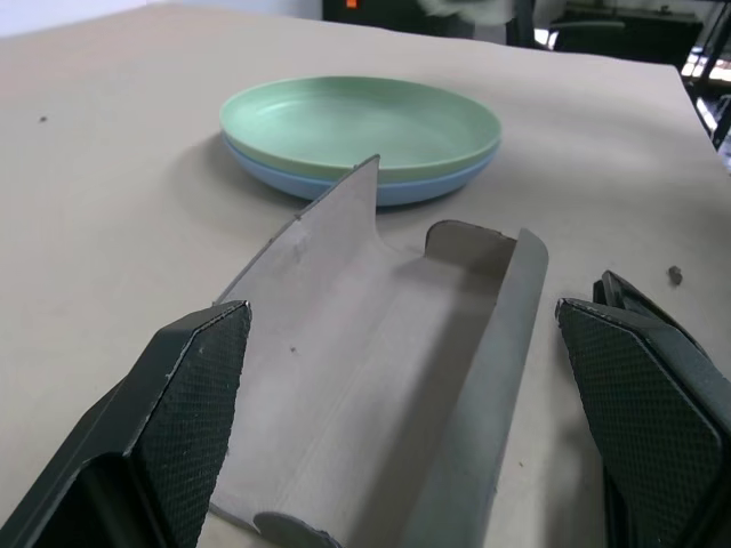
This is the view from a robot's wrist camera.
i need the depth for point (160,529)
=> approx. 6.1 cm
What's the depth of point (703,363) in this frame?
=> approx. 6.7 cm
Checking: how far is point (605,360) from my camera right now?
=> approx. 8.1 cm
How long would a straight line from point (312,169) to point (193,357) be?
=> approx. 16.2 cm
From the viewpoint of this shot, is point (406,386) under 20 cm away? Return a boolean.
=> true
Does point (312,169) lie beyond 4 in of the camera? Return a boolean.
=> true
